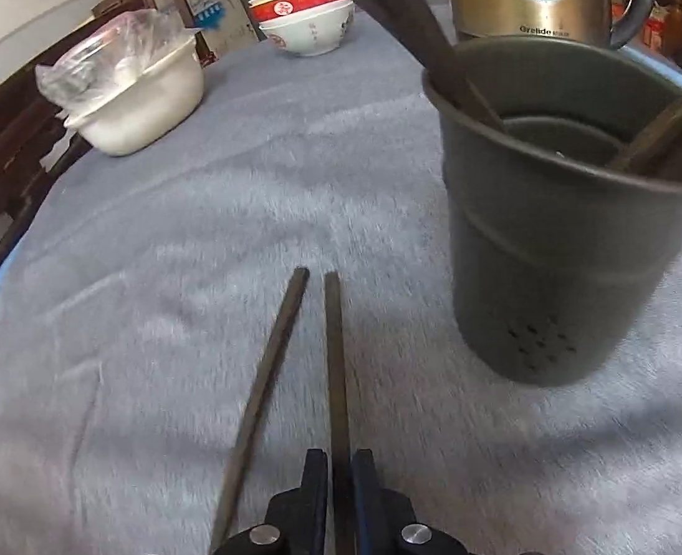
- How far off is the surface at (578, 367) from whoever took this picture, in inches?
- 4.4 inches
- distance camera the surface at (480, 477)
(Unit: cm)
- 11.2 centimetres
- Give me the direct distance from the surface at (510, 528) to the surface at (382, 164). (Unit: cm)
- 20.3 centimetres
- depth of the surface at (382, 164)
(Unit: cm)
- 23.0 centimetres
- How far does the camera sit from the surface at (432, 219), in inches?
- 7.6 inches
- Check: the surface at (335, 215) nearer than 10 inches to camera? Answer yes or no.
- yes
